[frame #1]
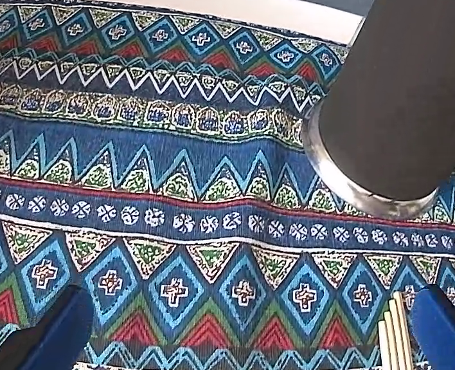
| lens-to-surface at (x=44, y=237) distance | 296 mm |
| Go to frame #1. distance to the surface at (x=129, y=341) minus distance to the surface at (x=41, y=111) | -97 mm |
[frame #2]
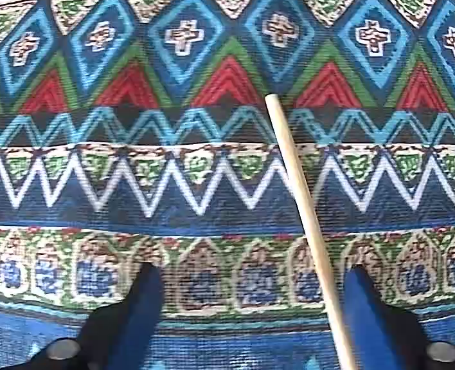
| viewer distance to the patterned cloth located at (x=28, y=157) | 200 mm |
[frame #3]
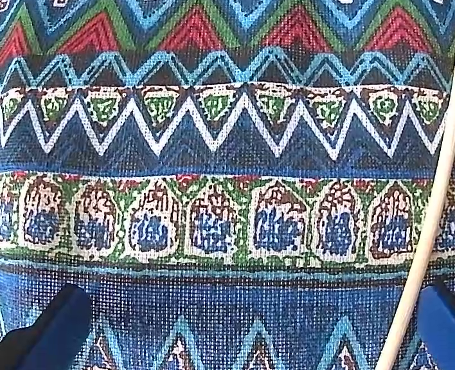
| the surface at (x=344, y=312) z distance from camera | 162 mm |
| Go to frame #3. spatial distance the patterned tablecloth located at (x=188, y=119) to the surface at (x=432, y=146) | 116 mm |
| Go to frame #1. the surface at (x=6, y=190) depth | 310 mm |
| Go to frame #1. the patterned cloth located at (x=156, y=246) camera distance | 311 mm |
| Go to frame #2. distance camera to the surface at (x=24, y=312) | 186 mm |
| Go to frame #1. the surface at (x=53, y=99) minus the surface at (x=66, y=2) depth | -86 mm |
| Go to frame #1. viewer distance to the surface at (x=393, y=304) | 314 mm |
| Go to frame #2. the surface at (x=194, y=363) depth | 179 mm |
